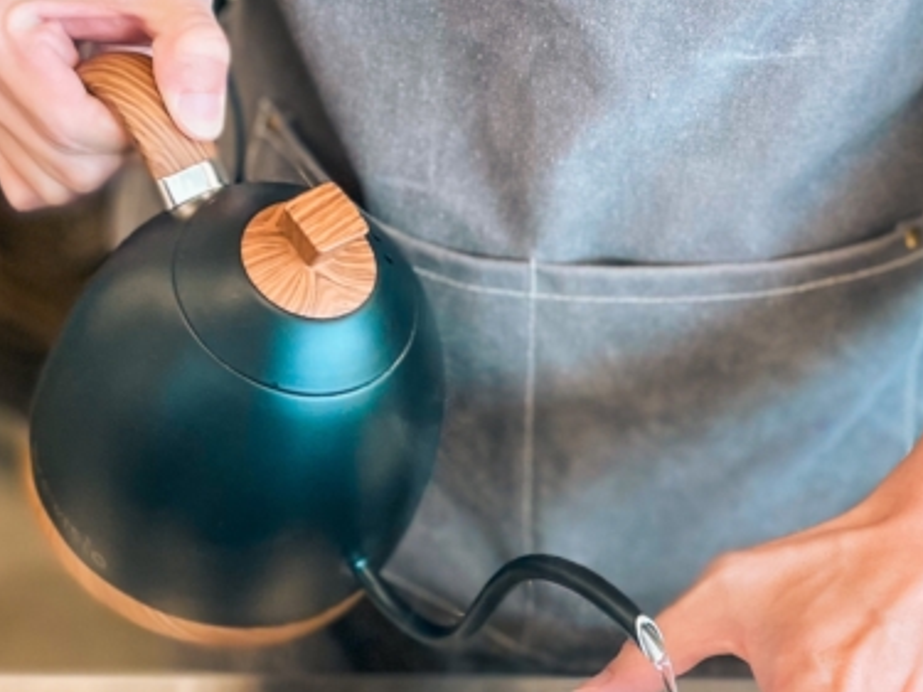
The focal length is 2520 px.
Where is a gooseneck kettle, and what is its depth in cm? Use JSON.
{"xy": [247, 412], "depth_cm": 73.2}
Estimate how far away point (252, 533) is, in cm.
75.8
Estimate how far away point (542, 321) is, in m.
0.919
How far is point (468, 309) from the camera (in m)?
0.924
